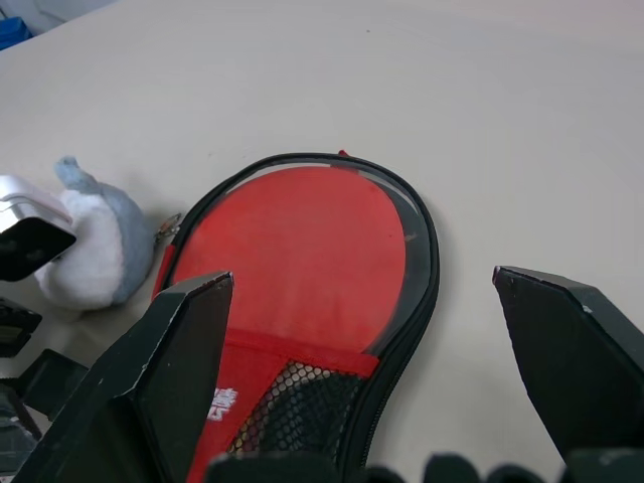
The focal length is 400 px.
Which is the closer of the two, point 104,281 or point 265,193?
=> Point 104,281.
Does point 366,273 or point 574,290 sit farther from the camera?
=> Point 366,273.
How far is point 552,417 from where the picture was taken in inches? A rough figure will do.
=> ~3 inches.
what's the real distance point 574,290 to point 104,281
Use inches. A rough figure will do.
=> ~10 inches.
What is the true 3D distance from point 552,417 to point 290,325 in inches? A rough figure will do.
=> ~6 inches.
